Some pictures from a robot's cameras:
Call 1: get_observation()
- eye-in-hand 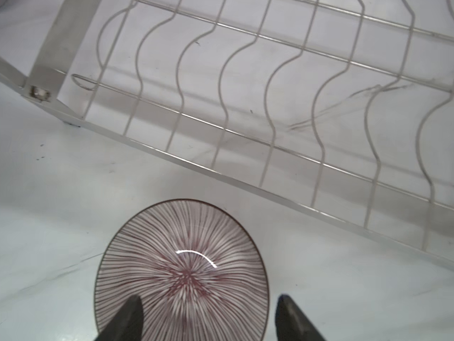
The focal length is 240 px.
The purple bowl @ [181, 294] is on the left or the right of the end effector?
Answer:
left
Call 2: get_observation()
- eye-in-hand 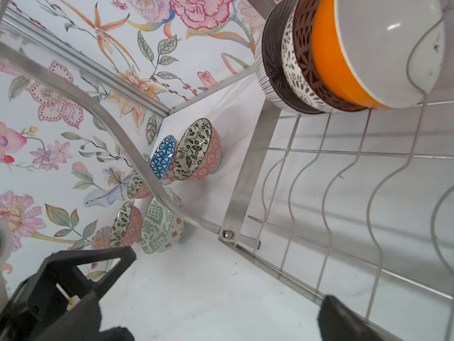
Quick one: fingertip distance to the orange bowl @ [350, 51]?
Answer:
roughly 173 millimeters
